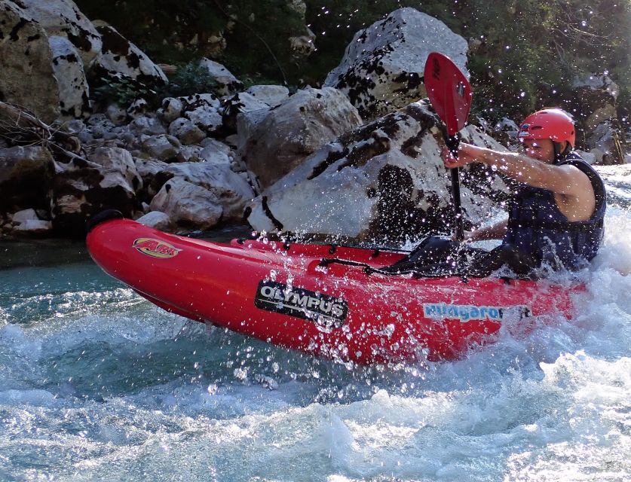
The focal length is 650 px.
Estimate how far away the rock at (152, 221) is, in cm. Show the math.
Endpoints: (138, 218), (172, 228)
Physical size ≈ 34.3 cm
Apparent size = sqrt((172 - 138)^2 + (228 - 218)^2) = 35 px
Distance from the camera = focal length * physical size / apparent size = 650 * 34.3 / 35 = 637.0 cm
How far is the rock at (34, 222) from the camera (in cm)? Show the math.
Endpoints: (10, 222), (51, 223)
Physical size ≈ 39.1 cm
Apparent size = sqrt((51 - 10)^2 + (223 - 222)^2) = 41 px
Distance from the camera = focal length * physical size / apparent size = 650 * 39.1 / 41 = 619.9 cm
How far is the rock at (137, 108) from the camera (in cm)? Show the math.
Endpoints: (126, 112), (148, 104)
Physical size ≈ 32.8 cm
Apparent size = sqrt((148 - 126)^2 + (112 - 104)^2) = 23 px
Distance from the camera = focal length * physical size / apparent size = 650 * 32.8 / 23 = 927.0 cm
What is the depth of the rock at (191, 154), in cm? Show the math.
Endpoints: (178, 157), (201, 157)
Physical size ≈ 28.6 cm
Apparent size = 201 - 178 = 23 px
Distance from the camera = focal length * physical size / apparent size = 650 * 28.6 / 23 = 808.3 cm
